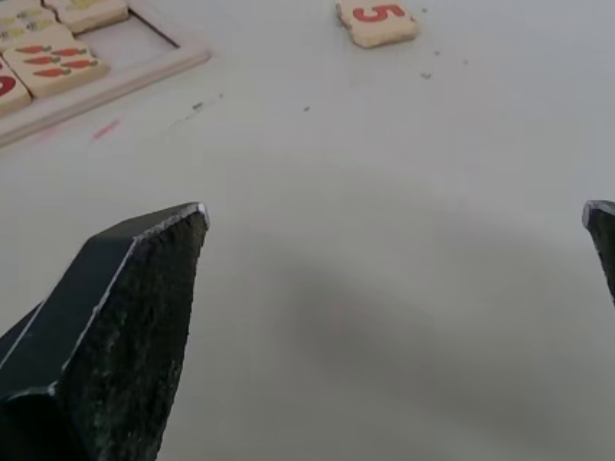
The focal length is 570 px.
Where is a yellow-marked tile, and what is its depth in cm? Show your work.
Location: (378, 19)
Edge pixels: (344, 26), (411, 15)
Span in pixels = sqrt((411 - 344)^2 + (26 - 15)^2) = 68 px
True span ≈ 2.8 cm
Depth = focal length * true span / span in pixels = 570 * 2.8 / 68 = 23.5 cm
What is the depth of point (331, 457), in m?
0.109
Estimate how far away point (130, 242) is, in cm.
7.4
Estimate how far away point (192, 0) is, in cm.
25.7
